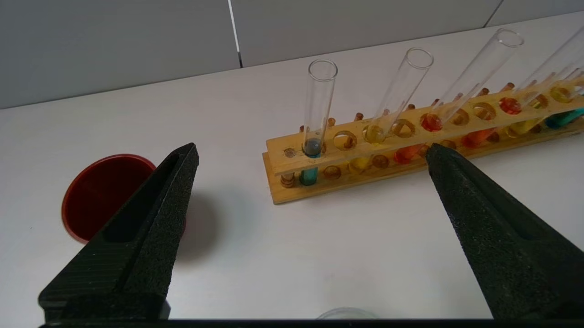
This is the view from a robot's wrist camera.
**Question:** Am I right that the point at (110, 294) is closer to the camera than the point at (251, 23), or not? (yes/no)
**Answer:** yes

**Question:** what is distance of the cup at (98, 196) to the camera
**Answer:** 27.2 cm

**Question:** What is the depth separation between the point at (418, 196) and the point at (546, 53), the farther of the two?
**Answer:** 11.3 cm

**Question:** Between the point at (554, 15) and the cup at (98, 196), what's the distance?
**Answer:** 73.2 cm

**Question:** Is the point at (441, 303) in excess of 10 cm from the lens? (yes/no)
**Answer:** yes

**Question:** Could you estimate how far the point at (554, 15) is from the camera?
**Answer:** 50.4 cm

